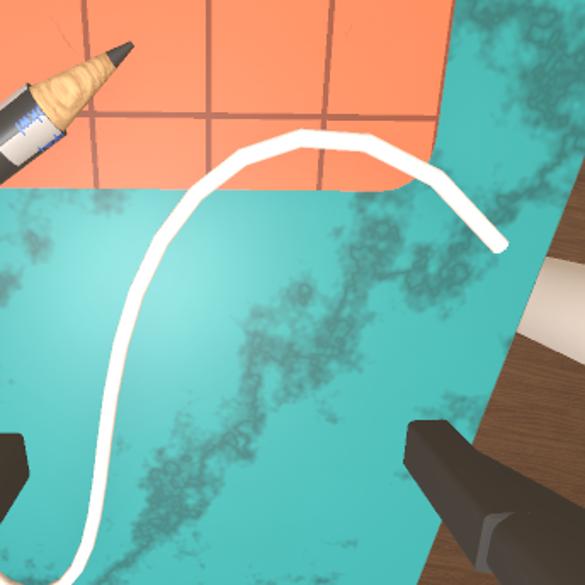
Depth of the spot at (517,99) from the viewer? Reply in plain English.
The depth of the spot at (517,99) is 0.18 metres.

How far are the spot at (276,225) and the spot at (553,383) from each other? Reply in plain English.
Taking depth into account, the spot at (276,225) and the spot at (553,383) are 1.27 metres apart.

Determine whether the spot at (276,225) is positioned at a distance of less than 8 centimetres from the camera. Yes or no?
no

